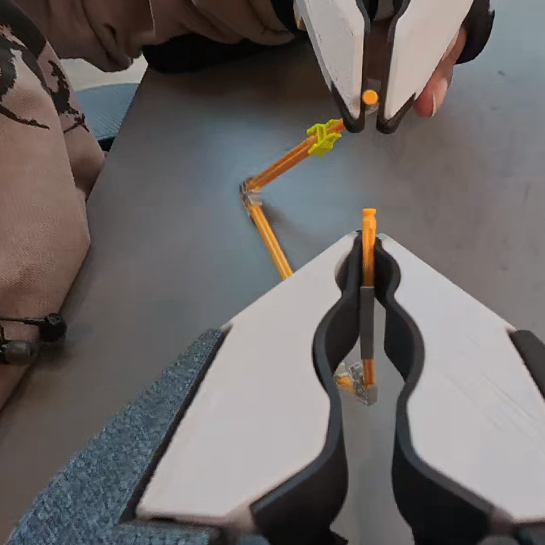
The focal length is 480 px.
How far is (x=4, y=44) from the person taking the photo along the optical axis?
0.307 meters

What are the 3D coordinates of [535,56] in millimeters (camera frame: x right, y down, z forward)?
(159, -130, 264)

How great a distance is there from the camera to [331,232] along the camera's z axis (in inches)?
9.86

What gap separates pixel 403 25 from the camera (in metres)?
0.139

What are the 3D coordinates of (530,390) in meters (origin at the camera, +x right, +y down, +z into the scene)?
(0.045, 0.020, 0.075)

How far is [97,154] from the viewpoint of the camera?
35.7 centimetres

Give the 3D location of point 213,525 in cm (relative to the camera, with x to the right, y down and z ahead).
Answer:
(-0.7, 3.3, 6.5)

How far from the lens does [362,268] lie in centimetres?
12.8

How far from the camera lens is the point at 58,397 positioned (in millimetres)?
259

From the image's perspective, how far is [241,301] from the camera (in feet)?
0.816

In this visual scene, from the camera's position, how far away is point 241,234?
0.897 feet

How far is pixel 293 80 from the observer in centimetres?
33.5
